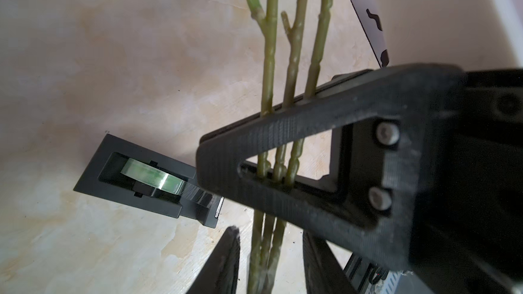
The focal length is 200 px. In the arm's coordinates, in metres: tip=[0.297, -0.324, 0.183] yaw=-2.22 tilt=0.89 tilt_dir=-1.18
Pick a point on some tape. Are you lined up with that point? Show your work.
Tape: at (153, 179)
Going straight down, the gripper lands at: (268, 237)
Offset right in the image ≈ -0.046 m
Offset up in the image ≈ 0.026 m
Image right, in the arm's axes = (cos(yaw), sin(yaw)) = (cos(-2.22), sin(-2.22)) = (-0.605, -0.797)
Image up, in the arm's axes = (-sin(yaw), cos(yaw)) = (0.797, -0.605)
Move = offset right * image right + offset up * image up = -0.046 * (-0.605, -0.797) + 0.026 * (0.797, -0.605) = (0.049, 0.021) m
Goal = tip + move = (0.297, -0.324) + (0.049, 0.021) = (0.346, -0.303) m
Distance to move = sqrt(0.049^2 + 0.021^2) = 0.053 m
Lined up (within 0.02 m)? 0.053 >= 0.02, so no
